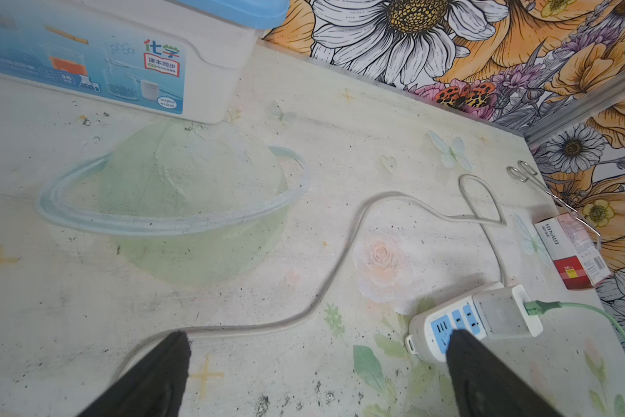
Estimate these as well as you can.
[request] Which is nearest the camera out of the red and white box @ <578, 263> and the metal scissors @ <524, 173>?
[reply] red and white box
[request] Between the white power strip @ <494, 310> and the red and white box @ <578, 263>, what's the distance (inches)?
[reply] 12.9
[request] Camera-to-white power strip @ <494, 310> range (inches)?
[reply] 14.5
